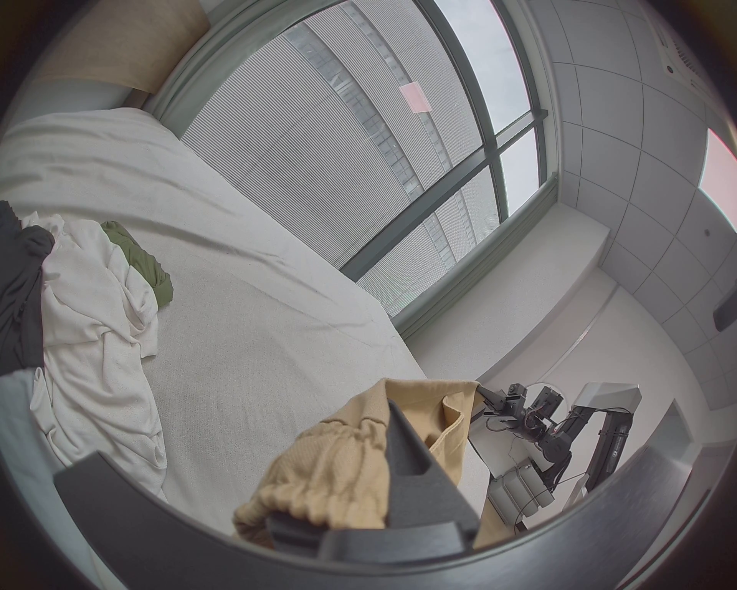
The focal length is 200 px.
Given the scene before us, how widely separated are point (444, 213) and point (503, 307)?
1152 millimetres

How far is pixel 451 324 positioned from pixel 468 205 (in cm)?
121.8

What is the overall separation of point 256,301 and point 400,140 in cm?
132.4

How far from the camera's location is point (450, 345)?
1.967 metres

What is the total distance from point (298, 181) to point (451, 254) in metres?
1.480

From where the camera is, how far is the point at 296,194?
1.072 metres

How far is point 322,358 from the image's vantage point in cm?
46.6

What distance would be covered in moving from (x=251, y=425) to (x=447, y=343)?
2064 millimetres

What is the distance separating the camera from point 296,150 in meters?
0.916

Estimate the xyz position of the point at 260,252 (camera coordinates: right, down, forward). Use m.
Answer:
(-0.339, -0.135, 0.572)

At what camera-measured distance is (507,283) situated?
1876 mm

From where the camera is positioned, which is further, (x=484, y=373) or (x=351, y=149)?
(x=484, y=373)

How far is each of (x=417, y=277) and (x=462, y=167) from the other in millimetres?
1029

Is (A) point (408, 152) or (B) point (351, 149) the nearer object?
(B) point (351, 149)

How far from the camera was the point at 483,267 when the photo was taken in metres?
1.930

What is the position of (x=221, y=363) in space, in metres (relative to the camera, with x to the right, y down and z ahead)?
(-0.217, 0.101, 0.242)

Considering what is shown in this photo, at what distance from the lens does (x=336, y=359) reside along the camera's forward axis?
51.6 cm

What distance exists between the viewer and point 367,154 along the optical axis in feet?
3.561

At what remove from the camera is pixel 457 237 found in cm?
172.2

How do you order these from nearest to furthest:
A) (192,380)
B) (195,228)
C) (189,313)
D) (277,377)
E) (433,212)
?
1. (192,380)
2. (189,313)
3. (277,377)
4. (195,228)
5. (433,212)

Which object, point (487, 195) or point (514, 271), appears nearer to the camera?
point (487, 195)

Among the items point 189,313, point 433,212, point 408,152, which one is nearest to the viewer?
point 189,313

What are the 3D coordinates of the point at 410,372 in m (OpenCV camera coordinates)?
(0.211, 0.388, 0.949)
